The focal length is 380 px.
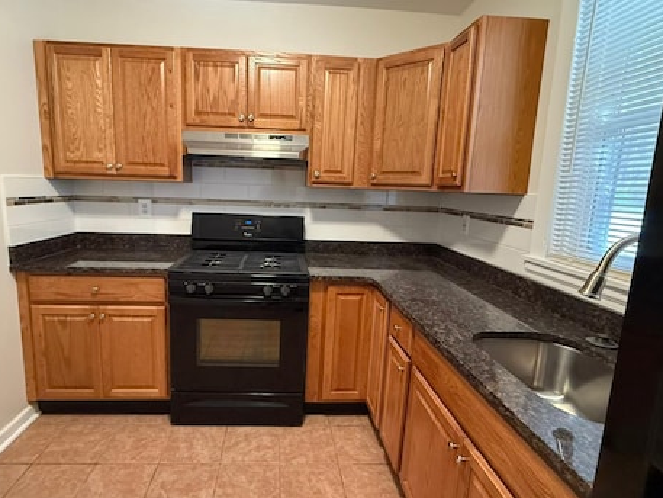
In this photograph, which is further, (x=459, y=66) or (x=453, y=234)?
(x=453, y=234)

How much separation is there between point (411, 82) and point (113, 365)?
2366 mm

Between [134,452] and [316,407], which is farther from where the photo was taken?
[316,407]

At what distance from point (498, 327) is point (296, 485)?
1.19m

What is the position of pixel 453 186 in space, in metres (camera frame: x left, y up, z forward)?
(-0.62, 0.32, 2.03)

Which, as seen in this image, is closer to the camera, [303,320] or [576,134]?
[576,134]

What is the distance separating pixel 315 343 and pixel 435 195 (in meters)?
1.39

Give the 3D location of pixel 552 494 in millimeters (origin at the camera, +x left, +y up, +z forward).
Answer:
(-453, -511, 829)

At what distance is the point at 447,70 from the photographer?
2.07 m

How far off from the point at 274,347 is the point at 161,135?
1440 millimetres

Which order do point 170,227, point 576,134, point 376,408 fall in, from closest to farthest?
point 576,134 < point 376,408 < point 170,227

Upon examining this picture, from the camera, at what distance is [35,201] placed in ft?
6.69

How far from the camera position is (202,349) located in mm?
2099

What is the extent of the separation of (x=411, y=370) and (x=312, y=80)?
5.66 feet

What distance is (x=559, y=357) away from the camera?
1.44 m

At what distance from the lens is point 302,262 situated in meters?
2.37

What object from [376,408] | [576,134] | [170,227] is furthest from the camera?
[170,227]

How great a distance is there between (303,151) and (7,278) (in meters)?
1.77

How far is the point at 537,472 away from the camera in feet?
2.84

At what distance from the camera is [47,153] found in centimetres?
209

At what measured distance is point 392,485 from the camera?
1858mm

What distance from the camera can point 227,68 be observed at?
7.18 ft

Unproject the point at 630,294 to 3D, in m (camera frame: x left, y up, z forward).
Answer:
(-0.38, -0.06, 0.52)
